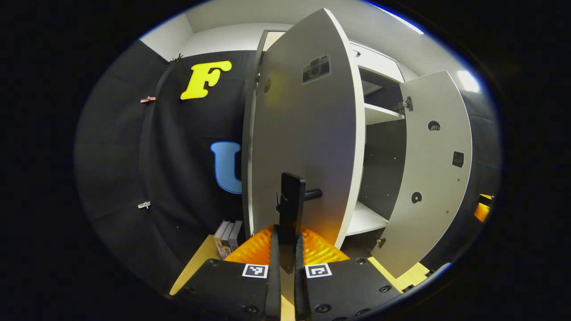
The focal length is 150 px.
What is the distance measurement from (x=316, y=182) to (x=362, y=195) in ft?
2.127

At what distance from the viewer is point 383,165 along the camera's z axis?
0.489 meters

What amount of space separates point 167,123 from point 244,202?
734mm

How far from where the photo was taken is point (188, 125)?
2.098 ft

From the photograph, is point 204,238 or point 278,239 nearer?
point 278,239

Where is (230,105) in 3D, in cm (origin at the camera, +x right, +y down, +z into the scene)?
(-28.6, -34.6, 67.8)

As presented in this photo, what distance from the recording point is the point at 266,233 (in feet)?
0.389

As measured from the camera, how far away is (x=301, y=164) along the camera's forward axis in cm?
15.6

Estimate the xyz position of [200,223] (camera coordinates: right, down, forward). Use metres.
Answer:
(-0.540, 0.451, 0.732)

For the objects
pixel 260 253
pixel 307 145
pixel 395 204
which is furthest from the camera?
pixel 395 204

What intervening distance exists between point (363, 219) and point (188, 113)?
1038mm

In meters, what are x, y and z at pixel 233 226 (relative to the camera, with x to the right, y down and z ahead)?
(-0.225, 0.323, 0.550)

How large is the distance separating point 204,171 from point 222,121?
32.5cm

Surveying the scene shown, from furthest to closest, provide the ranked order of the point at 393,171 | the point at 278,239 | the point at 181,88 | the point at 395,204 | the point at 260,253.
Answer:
the point at 181,88, the point at 393,171, the point at 395,204, the point at 278,239, the point at 260,253

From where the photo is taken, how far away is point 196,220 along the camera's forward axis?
2.377 ft

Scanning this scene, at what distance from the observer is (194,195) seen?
0.700 m

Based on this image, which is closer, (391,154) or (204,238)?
(391,154)

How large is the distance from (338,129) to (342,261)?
110mm

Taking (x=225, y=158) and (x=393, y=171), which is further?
(x=225, y=158)

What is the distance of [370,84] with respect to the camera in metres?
0.428

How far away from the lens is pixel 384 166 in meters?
0.484

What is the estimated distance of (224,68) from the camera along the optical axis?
2.074ft

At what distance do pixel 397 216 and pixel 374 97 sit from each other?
0.581 m
